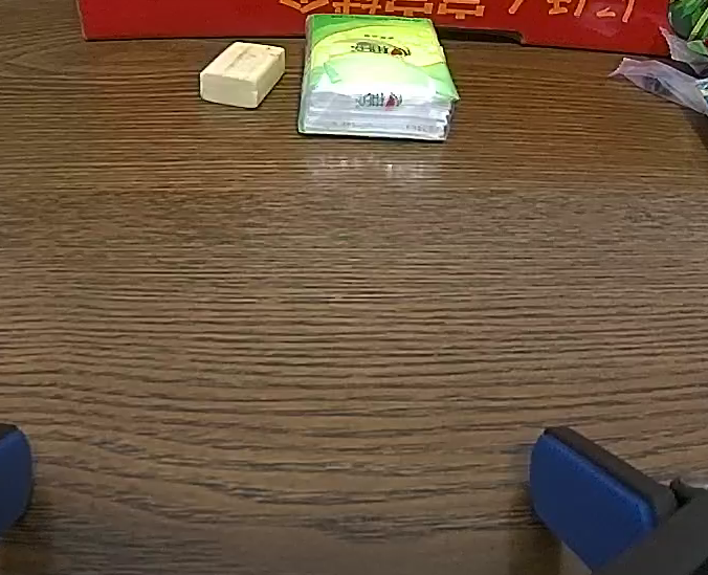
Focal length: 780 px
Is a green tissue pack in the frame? yes
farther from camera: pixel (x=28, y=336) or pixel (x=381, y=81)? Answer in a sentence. Of the pair pixel (x=28, y=336) and pixel (x=381, y=81), the one farther out is pixel (x=381, y=81).
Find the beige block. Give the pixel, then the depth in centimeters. (x=243, y=73), 26.4 centimeters
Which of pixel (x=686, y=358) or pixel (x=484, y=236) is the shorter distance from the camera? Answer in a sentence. Of pixel (x=686, y=358) and pixel (x=484, y=236), the camera is closer to pixel (x=686, y=358).
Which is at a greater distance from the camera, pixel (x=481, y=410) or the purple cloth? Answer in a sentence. There isn't a purple cloth in this view.
